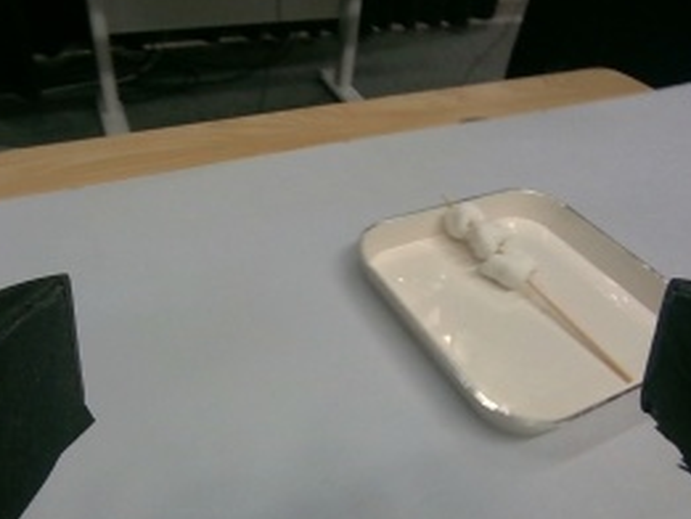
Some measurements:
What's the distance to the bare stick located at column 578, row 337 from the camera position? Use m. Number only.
0.309
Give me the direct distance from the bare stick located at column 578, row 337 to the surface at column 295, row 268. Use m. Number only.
0.157
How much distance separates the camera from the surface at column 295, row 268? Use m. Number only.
0.329
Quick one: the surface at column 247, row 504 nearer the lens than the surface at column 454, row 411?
yes
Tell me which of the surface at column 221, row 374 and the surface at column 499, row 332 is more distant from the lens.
surface at column 499, row 332
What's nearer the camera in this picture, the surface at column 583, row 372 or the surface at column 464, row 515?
surface at column 464, row 515
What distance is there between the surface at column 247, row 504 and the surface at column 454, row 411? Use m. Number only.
0.102
